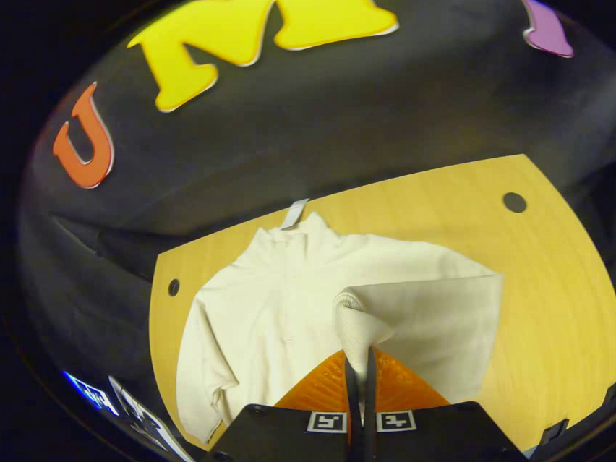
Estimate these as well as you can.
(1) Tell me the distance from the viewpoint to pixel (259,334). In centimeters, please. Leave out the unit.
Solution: 37.1
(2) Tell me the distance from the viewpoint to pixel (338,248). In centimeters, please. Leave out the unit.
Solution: 41.6
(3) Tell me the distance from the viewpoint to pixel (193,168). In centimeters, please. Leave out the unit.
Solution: 39.7
